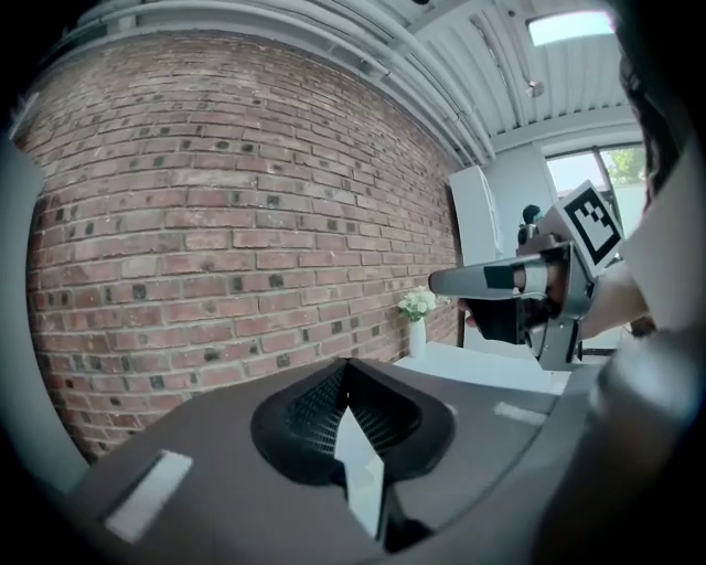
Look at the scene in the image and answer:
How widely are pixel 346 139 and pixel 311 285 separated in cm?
64.5

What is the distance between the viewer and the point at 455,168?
1.514 meters

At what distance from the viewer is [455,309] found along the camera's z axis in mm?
1158

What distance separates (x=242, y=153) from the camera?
0.369 metres

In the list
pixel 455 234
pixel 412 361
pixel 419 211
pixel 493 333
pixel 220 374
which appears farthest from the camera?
pixel 455 234

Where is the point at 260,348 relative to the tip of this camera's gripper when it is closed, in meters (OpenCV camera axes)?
(-0.251, 0.133, 0.292)

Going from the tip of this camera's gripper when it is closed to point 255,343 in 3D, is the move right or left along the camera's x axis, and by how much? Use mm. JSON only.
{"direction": "left", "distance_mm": 262}

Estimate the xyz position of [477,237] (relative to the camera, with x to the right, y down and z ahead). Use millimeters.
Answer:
(934, -309, 1031)

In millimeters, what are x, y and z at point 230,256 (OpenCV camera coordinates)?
(-304, -59, 366)

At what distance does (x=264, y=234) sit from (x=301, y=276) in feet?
0.524

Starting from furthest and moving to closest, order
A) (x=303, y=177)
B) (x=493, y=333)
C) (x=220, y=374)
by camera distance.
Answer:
(x=303, y=177) > (x=220, y=374) > (x=493, y=333)

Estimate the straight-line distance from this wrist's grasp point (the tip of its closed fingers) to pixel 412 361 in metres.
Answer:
0.704

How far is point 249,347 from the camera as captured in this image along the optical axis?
1.263ft

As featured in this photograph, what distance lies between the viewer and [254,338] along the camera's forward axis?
0.394m

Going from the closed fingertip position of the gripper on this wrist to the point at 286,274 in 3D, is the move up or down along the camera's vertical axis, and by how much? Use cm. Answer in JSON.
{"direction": "up", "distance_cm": 6.9}

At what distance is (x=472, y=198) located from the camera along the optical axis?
1.010m

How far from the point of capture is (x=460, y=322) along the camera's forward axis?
1.225m

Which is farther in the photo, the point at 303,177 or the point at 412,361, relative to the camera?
the point at 412,361

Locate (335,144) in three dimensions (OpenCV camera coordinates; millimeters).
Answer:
(-58, -552, 564)

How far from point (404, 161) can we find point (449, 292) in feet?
3.382

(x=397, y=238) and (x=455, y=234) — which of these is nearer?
(x=397, y=238)

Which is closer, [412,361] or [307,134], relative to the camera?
[307,134]

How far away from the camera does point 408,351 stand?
0.785m

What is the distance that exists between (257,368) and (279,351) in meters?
0.077

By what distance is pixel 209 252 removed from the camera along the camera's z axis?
1.101ft

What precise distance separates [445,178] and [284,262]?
5.131ft

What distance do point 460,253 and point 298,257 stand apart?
1.394 m
